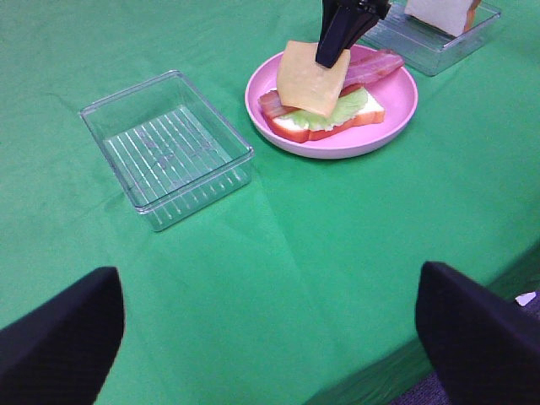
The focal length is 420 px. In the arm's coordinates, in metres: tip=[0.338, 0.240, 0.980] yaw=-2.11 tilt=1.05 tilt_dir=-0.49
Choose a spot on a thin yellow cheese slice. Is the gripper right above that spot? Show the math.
Thin yellow cheese slice: pixel (310, 86)
Where the gripper would land: below the picture
Error right in the picture: about 0.037 m
Error up in the picture: about 0.340 m
Picture right, in the arm's axes = (cos(yaw), sin(yaw)) = (cos(-2.11), sin(-2.11)) = (-0.513, -0.858)
Picture up, in the arm's axes = (-sin(yaw), cos(yaw)) = (0.858, -0.513)
Move = error right * picture right + error up * picture up = 0.037 * (-0.513, -0.858) + 0.340 * (0.858, -0.513) = (0.273, -0.206) m
Goal = tip + move = (0.338, 0.240) + (0.273, -0.206) = (0.611, 0.034) m
Length of the move = sqrt(0.273^2 + (-0.206)^2) = 0.342 m
Lined up (within 0.02 m)? 0.342 >= 0.02, so no
